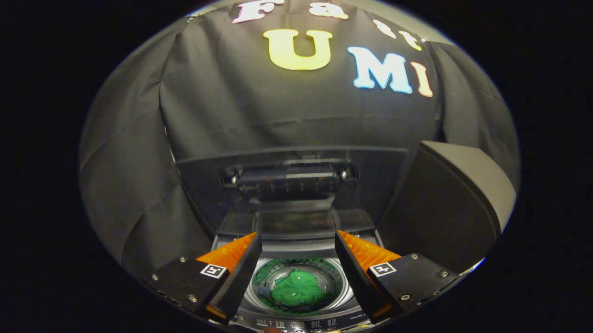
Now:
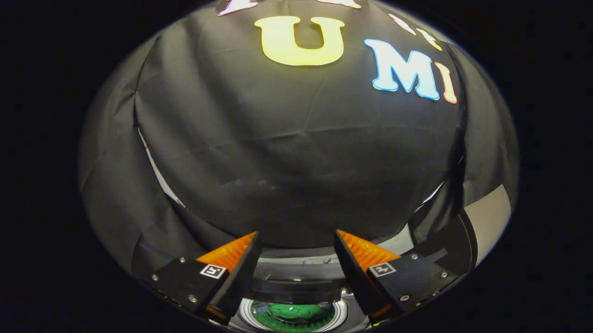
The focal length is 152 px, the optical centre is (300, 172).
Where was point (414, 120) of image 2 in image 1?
[391, 111]
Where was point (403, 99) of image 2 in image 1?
[379, 94]
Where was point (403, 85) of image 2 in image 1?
[379, 83]
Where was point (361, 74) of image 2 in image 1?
[345, 75]
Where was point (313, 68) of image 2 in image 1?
[307, 71]
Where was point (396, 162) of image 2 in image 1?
[379, 147]
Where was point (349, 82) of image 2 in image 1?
[334, 82]
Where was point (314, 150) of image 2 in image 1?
[308, 134]
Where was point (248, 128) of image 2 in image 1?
[256, 115]
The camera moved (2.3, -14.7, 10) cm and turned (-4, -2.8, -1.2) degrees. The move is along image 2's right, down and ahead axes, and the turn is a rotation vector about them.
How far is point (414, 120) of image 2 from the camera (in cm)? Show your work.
In image 1: (391, 111)
Lens distortion: too large to triangulate
Depth ≈ 49.5 cm
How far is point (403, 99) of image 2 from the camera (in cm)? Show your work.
In image 1: (379, 94)
Lens distortion: too large to triangulate
Depth ≈ 44.6 cm
